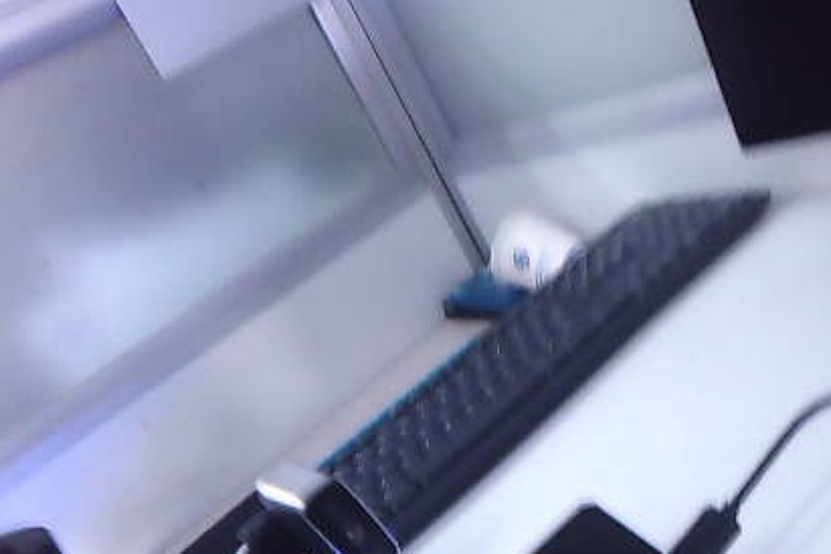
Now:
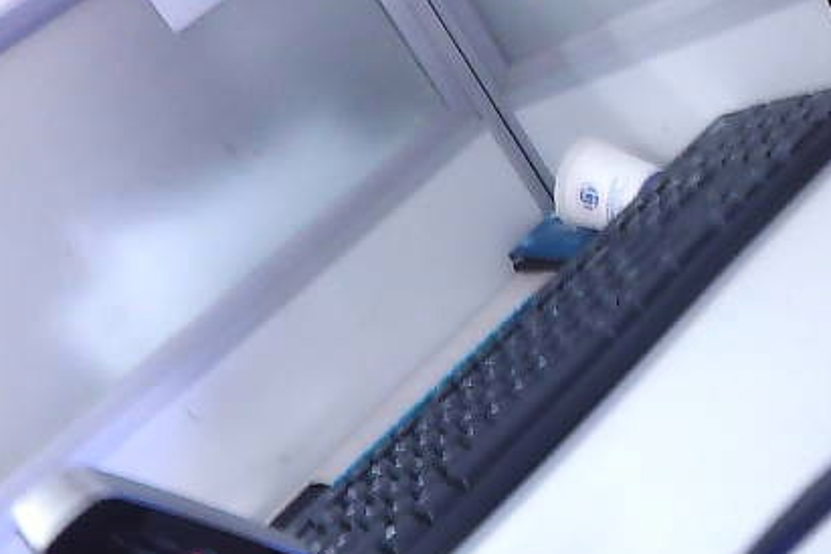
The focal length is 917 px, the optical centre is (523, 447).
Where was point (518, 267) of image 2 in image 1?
[450, 315]
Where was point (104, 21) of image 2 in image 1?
[97, 61]
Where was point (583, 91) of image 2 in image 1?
[519, 170]
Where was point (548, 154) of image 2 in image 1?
[484, 220]
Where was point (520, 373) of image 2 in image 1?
[469, 399]
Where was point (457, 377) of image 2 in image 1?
[410, 400]
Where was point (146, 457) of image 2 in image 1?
[96, 460]
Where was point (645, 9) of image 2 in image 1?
[580, 109]
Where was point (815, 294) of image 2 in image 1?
[713, 353]
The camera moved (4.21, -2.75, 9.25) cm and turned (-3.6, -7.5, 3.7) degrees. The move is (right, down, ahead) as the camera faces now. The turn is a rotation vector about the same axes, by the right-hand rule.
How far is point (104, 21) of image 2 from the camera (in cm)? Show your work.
Same point in image 1: (97, 61)
Lens distortion: small
Corrected for the turn = (97, 61) rotated by (3.6, 7.5, -3.7) degrees = (201, 38)
Parallax in x = 201 − 104 = 97 px
Pixels from centre = 201 − 523 = -322 px
Depth = (focal length × move right − pixels from centre × move ahead) ÷ parallax = (917 × 4.21 − (-322) × 9.25) ÷ 97 = (3860.57 − (-2978.5)) ÷ 97 = 6839.07 ÷ 97 = 70.5 cm
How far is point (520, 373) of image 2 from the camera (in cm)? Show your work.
Same point in image 1: (469, 399)
Lens distortion: small
Corrected for the turn = (469, 399) rotated by (3.6, 7.5, -3.7) degrees = (584, 341)
Parallax in x = 584 − 520 = 64 px
Pixels from centre = 584 − 523 = 61 px
Depth = (focal length × move right − pixels from centre × move ahead) ÷ parallax = (917 × 4.21 − 61 × 9.25) ÷ 64 = (3860.57 − 564.25) ÷ 64 = 3296.32 ÷ 64 = 51.5 cm
